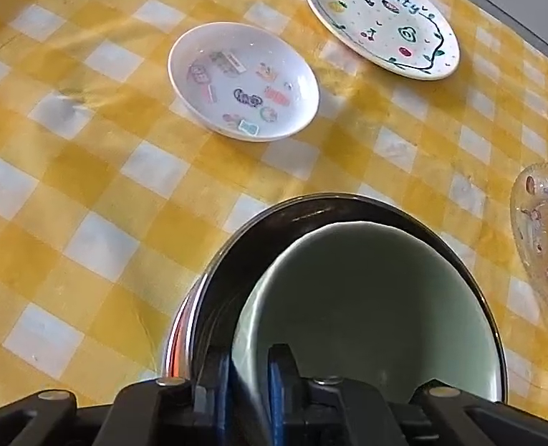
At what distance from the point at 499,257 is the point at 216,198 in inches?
7.92

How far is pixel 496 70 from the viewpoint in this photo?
18.44 inches

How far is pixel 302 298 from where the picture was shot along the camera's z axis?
0.573 feet

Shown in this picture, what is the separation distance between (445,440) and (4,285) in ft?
0.699

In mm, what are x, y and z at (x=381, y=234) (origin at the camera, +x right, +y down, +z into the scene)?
(36, 4, 178)

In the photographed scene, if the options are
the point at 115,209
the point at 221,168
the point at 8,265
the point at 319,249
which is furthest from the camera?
the point at 221,168

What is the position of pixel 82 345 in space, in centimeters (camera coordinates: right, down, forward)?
(-8.7, 5.6, 22.9)

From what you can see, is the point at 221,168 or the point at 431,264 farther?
the point at 221,168

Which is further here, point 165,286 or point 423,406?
point 165,286

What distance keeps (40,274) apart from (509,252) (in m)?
0.304

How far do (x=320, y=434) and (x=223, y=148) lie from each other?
0.749 feet

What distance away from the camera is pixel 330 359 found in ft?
0.607

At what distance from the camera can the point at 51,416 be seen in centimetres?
8.2

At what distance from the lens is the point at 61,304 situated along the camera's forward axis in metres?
0.234

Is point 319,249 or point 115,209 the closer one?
point 319,249

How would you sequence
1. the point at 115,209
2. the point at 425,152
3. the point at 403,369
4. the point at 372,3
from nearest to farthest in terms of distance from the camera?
the point at 403,369 → the point at 115,209 → the point at 425,152 → the point at 372,3

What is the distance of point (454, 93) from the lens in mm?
420

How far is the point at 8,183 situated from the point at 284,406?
20.8 centimetres

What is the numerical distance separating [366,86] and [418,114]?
4.6cm

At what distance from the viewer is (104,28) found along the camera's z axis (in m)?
0.322

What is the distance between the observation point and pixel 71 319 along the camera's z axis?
0.762 feet

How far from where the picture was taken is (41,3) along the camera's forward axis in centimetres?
31.4

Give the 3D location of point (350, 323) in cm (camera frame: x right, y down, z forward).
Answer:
(2.7, 3.6, 18.8)
